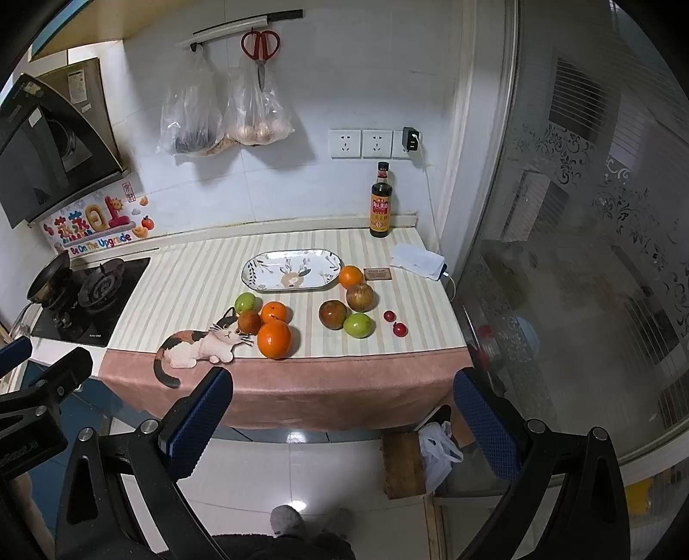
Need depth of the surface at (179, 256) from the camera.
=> 0.803 meters
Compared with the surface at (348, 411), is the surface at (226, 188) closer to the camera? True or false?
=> False
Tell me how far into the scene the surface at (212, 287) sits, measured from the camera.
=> 0.700 meters
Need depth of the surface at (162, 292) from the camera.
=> 0.689 meters
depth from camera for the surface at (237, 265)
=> 0.759 meters
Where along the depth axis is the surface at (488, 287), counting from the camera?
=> 0.678 meters
